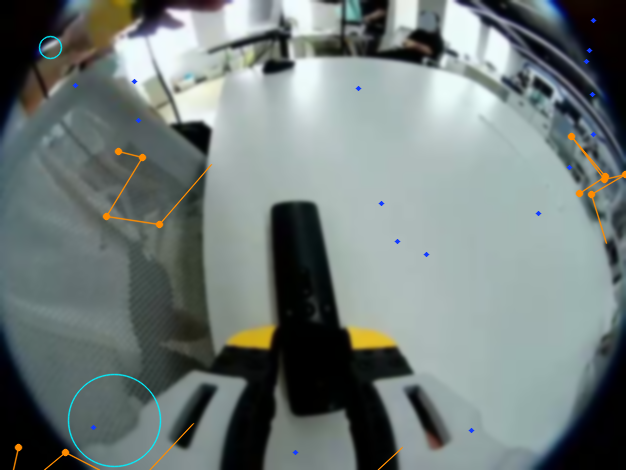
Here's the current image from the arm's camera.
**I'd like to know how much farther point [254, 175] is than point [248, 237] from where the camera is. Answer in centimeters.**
Something like 3.6cm.

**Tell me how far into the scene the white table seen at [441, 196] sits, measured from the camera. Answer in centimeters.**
It's 17.5cm away.

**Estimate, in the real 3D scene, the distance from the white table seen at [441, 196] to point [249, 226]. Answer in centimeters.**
They're about 18.6cm apart.

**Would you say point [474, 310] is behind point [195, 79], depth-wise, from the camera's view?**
No

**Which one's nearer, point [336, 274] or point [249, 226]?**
Point [336, 274] is nearer the lens.

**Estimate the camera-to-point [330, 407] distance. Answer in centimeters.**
Depth: 8.6cm.

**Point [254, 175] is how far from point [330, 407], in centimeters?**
Estimated: 20.8cm.

